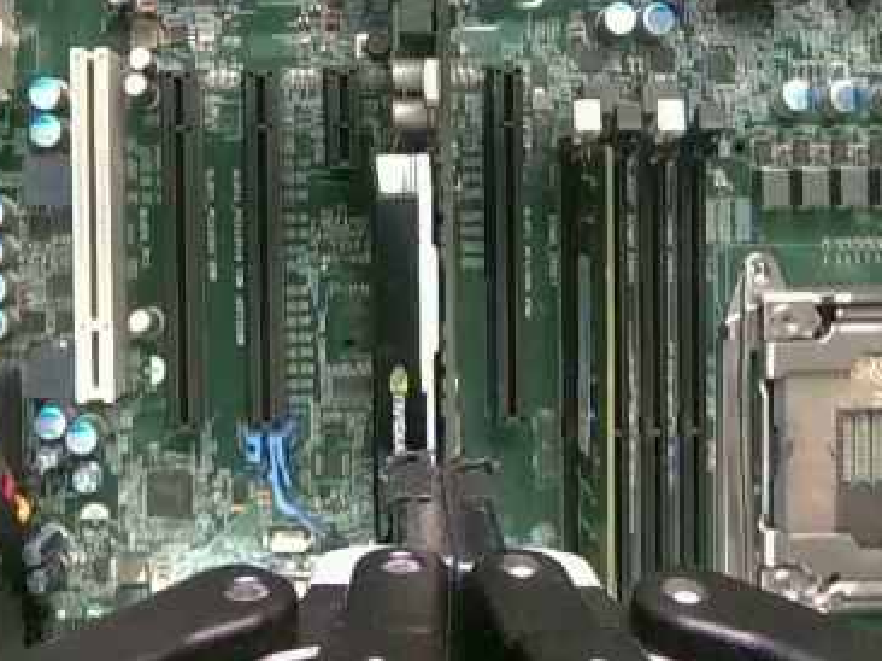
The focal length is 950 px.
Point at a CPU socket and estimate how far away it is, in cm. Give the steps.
Position in the image: (873, 387)
Endpoints: (860, 288), (874, 609)
Size in the image = sqrt((874 - 860)^2 + (609 - 288)^2) = 321 px
Actual size: about 8.4 cm
Distance from the camera = focal length * actual size / size in the image = 950 * 8.4 / 321 = 24.9 cm
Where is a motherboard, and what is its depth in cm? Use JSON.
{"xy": [572, 191], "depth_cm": 24.4}
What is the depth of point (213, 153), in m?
0.242
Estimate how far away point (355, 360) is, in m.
0.244
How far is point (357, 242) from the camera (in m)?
0.243
